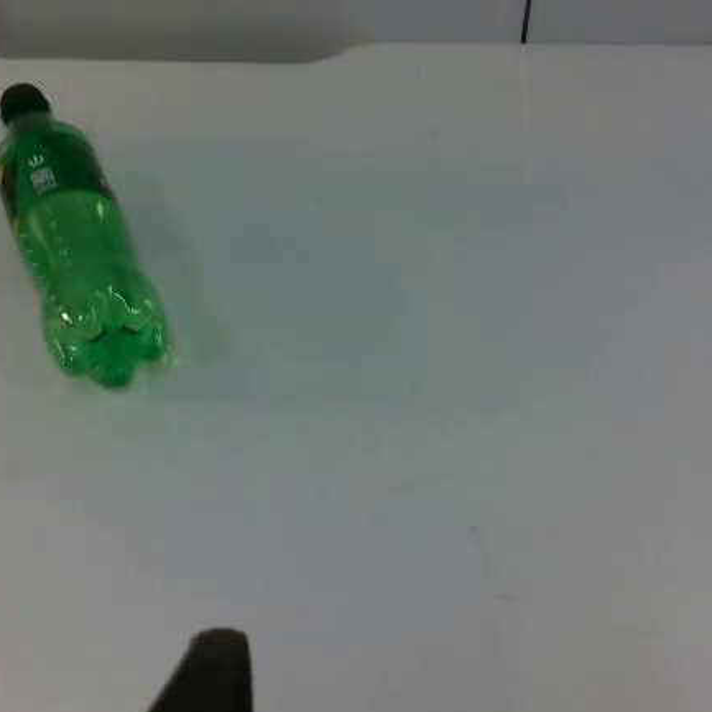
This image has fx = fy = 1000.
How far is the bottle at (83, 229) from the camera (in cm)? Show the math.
Real size ≈ 5.8 cm
Edges: (19, 251), (122, 217)
Size in the image = √((122 − 19)² + (251 − 217)²) = 108 px
Distance from the camera = focal length × real size ÷ size in the image = 1000 × 5.8 ÷ 108 = 53.7 cm
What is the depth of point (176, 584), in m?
0.453
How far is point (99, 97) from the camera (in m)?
0.701
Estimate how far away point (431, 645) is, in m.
0.429
